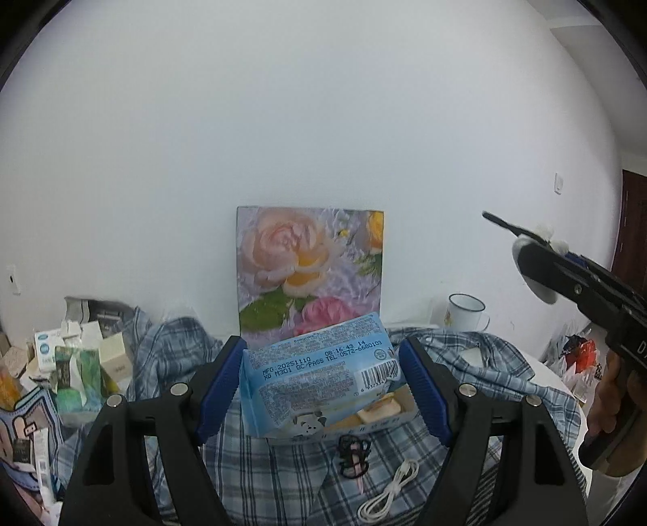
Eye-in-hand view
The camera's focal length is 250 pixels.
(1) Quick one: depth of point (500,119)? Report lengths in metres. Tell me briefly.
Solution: 0.535 m from the camera.
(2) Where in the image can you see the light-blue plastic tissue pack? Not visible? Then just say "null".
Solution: (319,375)
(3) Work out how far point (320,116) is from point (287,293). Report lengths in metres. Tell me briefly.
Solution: My estimate is 0.379 m.
